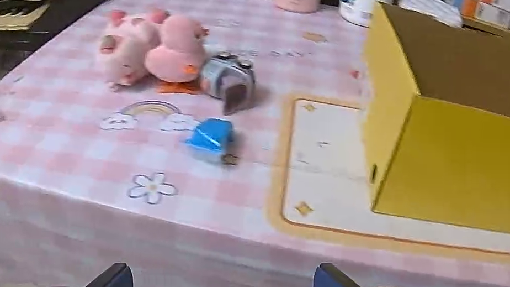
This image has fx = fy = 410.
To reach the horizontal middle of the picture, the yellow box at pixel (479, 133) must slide left.
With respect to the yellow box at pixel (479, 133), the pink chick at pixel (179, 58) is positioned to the left in the frame.
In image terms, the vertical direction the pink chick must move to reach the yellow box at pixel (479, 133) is down.
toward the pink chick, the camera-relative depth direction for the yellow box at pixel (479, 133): farther
